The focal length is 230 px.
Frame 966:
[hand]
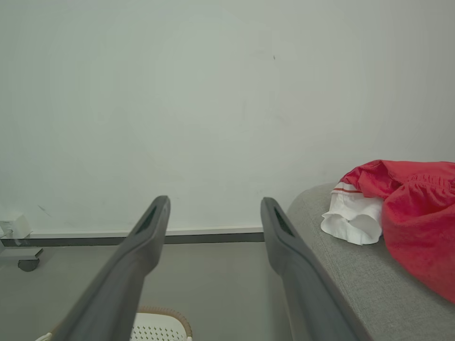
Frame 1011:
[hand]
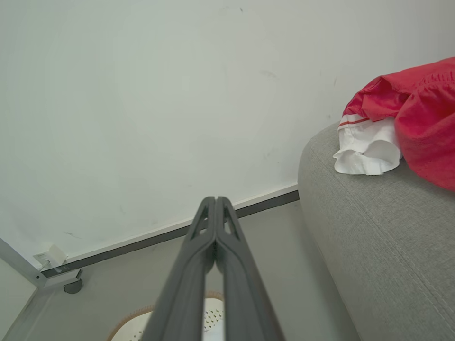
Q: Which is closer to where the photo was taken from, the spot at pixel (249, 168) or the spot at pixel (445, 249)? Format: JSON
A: {"value": "spot at pixel (445, 249)"}
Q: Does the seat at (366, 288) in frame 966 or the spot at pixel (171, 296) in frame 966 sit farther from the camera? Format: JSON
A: {"value": "spot at pixel (171, 296) in frame 966"}
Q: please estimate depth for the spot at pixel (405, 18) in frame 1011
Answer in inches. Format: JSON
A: {"value_in": 22.7}
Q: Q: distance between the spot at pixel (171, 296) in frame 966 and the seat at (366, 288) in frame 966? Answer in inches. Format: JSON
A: {"value_in": 22.0}
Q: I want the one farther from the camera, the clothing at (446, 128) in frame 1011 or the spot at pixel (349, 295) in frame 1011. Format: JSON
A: {"value": "spot at pixel (349, 295) in frame 1011"}
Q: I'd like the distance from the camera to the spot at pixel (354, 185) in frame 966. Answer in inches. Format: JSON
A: {"value_in": 13.6}
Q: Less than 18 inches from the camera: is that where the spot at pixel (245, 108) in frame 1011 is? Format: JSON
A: {"value": false}
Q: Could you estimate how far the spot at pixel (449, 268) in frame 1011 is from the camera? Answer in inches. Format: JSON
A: {"value_in": 7.3}
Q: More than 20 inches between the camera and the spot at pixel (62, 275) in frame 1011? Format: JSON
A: {"value": true}
